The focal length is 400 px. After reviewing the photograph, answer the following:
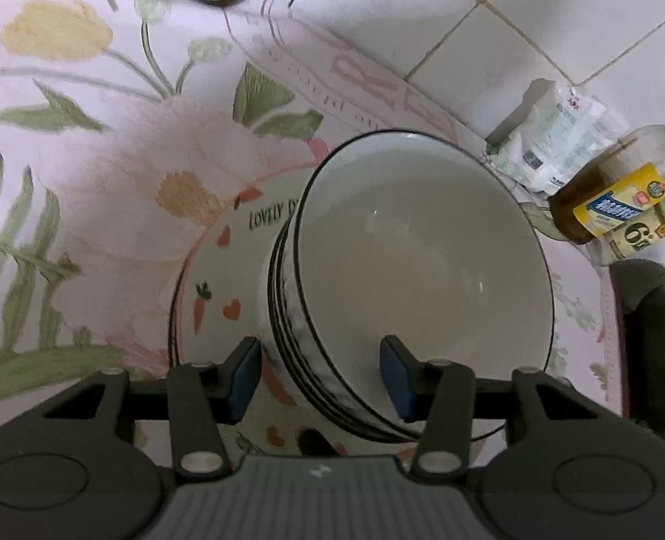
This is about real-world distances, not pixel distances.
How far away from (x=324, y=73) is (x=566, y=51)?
25.7 cm

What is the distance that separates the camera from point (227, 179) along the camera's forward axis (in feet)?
0.825

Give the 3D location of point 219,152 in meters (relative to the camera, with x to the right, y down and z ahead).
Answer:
(-0.075, -0.079, 0.255)

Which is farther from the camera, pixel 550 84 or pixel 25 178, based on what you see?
pixel 550 84

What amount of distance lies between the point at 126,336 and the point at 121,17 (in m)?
0.254

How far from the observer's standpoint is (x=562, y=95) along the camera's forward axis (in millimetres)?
339

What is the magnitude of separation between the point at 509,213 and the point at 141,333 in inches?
7.58

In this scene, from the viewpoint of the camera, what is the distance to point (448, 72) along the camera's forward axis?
0.388 m

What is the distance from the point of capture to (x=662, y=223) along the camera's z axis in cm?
40.6

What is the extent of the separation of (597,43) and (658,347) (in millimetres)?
423

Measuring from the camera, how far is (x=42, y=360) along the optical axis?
161 mm

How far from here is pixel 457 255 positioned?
189 mm

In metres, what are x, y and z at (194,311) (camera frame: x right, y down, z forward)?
(-0.059, 0.018, 0.167)

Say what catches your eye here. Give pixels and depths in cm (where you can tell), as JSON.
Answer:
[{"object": "white bag", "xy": [552, 138], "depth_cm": 37.5}, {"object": "dark pan", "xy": [661, 339]}]

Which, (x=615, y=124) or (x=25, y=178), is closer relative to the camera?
(x=25, y=178)

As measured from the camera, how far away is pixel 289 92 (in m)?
0.306

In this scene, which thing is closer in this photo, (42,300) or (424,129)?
(42,300)

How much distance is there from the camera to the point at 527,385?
8.7cm
